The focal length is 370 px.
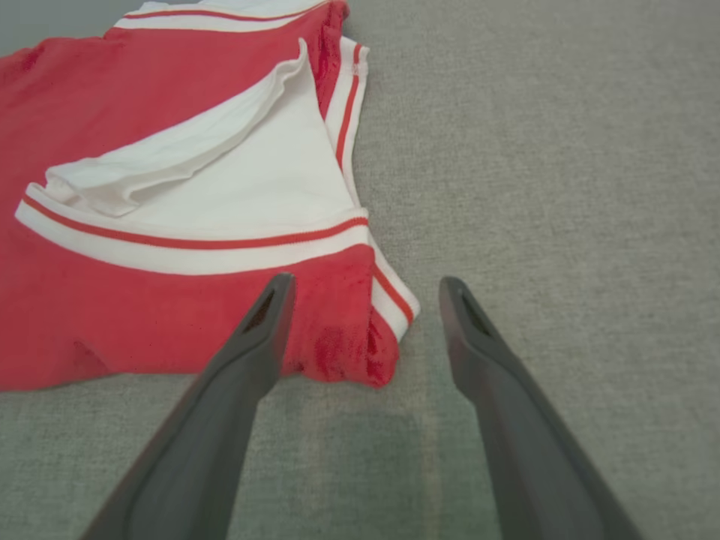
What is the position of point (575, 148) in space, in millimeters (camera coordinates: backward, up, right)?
(-158, 55, 96)

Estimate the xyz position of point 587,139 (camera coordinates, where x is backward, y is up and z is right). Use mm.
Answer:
(-160, 59, 103)

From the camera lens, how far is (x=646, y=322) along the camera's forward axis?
0.124 metres

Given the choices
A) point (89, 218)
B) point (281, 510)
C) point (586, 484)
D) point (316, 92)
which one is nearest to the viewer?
point (586, 484)

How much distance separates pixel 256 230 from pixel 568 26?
0.209 metres

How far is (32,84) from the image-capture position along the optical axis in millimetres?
223

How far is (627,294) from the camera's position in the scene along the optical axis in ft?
0.423

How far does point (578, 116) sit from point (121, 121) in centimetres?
23.0

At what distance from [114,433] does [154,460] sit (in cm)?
9.2

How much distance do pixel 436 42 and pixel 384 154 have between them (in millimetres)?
90

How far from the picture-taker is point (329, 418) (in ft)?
0.403

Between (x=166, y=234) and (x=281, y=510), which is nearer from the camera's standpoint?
(x=281, y=510)

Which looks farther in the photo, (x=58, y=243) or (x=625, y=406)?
(x=58, y=243)

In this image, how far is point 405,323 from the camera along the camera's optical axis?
0.128m

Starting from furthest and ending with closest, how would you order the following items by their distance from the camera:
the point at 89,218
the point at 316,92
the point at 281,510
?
the point at 316,92 → the point at 89,218 → the point at 281,510

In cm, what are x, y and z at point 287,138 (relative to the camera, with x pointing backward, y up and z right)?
(-16.5, 6.0, -3.3)

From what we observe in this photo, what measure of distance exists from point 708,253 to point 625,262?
0.110 ft

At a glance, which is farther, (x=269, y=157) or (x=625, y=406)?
(x=269, y=157)

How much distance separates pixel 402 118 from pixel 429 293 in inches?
3.61

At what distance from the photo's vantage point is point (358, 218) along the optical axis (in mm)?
142

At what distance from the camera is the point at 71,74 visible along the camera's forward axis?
0.223m

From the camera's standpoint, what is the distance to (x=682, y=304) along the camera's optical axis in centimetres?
12.5

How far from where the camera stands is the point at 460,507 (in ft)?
0.359
